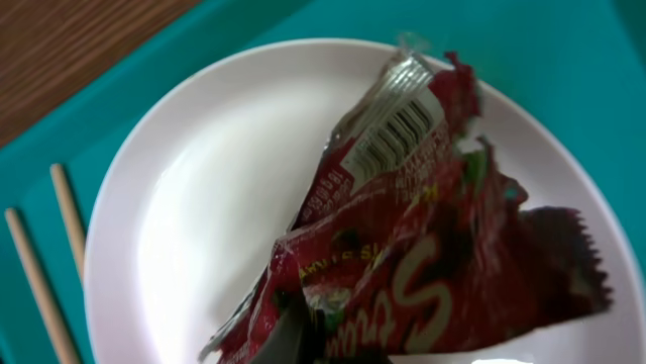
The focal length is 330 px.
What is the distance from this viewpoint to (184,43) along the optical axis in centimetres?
12.8

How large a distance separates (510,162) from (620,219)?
4.1 cm

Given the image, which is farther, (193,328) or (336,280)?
(193,328)

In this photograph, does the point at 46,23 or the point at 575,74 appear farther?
the point at 46,23

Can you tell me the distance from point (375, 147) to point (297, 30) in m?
0.061

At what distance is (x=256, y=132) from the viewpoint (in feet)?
0.399

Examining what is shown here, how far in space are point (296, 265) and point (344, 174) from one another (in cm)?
3.0

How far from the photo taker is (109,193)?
4.85 inches

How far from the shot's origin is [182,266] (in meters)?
0.137

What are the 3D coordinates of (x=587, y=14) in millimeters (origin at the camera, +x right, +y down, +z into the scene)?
(81, -50, 99)

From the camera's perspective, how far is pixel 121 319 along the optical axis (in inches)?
5.31

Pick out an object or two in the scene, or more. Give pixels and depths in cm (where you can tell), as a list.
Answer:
- red snack wrapper (434, 233)
- white plate (203, 222): 13.3 cm

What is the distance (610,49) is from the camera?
9.8 centimetres

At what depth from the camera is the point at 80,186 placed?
0.507ft

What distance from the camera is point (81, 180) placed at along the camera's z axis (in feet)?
0.505

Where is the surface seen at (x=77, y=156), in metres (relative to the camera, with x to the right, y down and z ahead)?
(-0.114, -0.011, 0.153)

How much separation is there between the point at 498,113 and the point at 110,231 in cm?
14.3

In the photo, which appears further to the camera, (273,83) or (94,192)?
(94,192)
